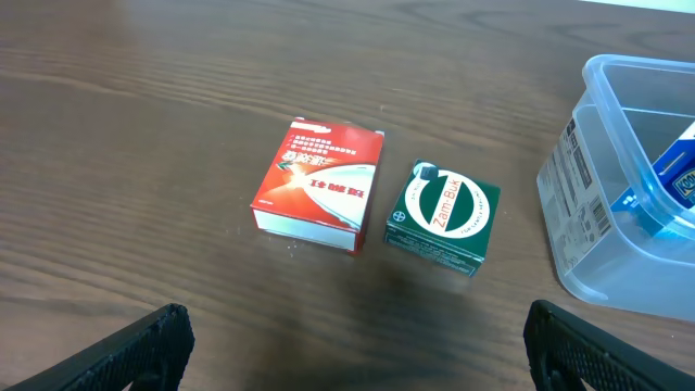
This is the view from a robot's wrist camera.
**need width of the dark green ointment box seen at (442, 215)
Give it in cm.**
6.1 cm

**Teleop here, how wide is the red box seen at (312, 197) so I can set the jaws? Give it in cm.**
6.9 cm

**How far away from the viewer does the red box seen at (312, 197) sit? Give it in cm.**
22.6 cm

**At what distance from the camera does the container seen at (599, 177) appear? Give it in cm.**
19.2 cm

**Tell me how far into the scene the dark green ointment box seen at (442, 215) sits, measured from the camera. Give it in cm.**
22.6 cm

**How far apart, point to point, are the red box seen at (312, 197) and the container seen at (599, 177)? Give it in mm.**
165 mm

